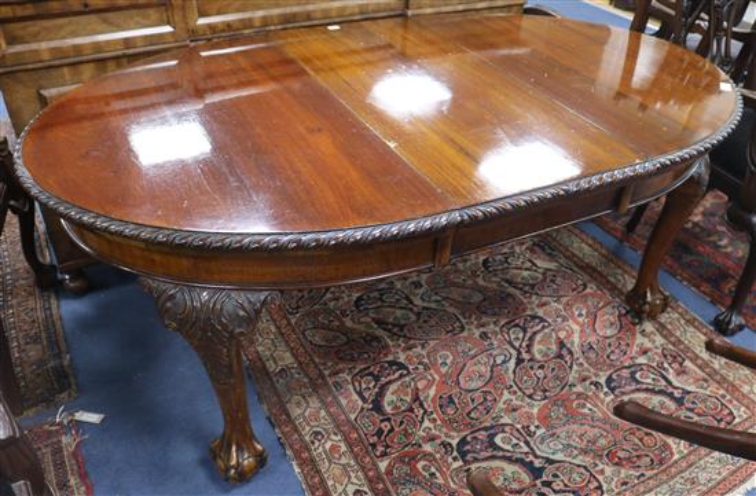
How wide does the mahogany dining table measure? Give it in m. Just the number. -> 1.08
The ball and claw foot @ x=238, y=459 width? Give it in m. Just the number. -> 0.11
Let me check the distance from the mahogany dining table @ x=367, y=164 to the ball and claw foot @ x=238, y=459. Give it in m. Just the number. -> 0.90
